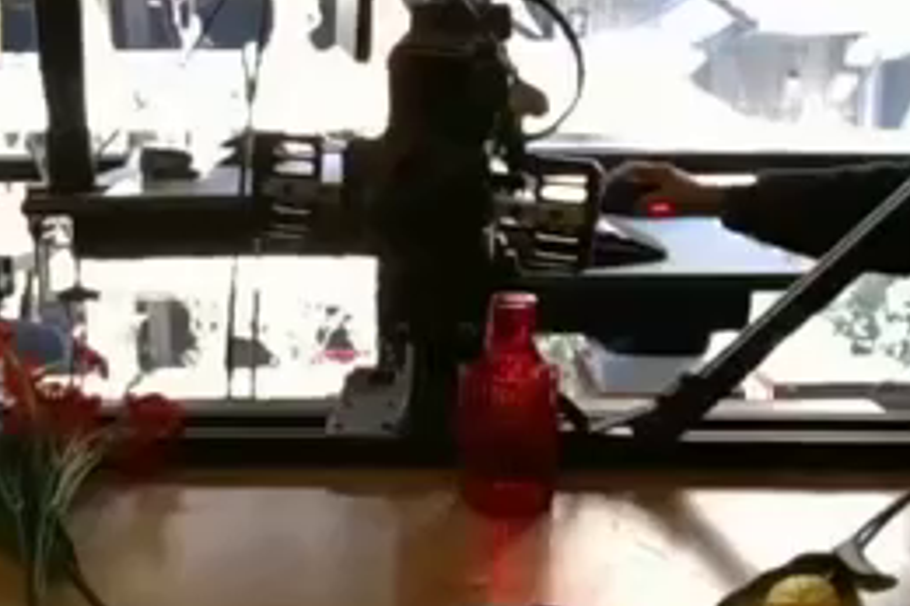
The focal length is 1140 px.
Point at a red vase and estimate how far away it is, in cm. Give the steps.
Pixel: (505, 394)
Endpoints: (460, 404), (554, 404)
Span in the image = 554 - 460 = 94 px
Actual span ~ 5.7 cm
Depth = focal length * actual span / span in the image = 1140 * 5.7 / 94 = 69.1 cm
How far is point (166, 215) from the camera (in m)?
1.10
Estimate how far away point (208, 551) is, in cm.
62.5
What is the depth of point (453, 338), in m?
0.74
